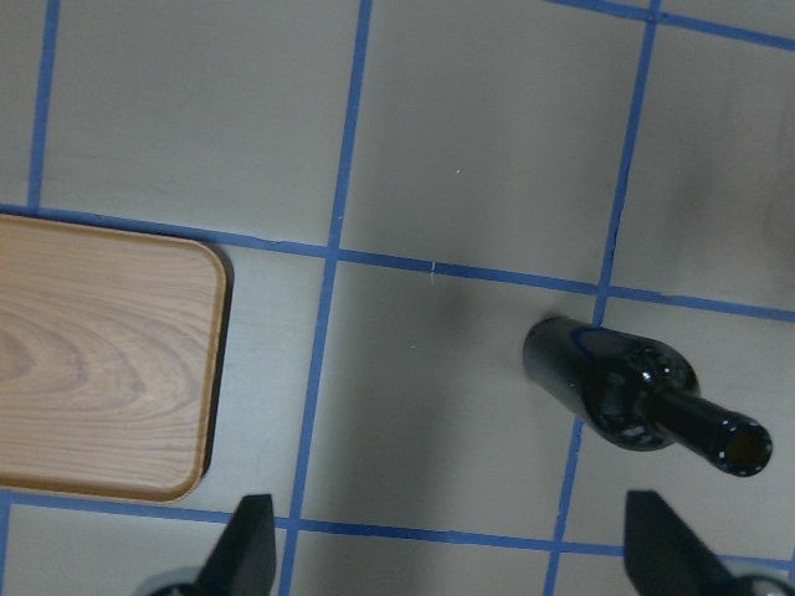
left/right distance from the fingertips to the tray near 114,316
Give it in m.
Probably 0.249 m left.
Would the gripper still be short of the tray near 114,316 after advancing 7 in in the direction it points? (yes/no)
Yes
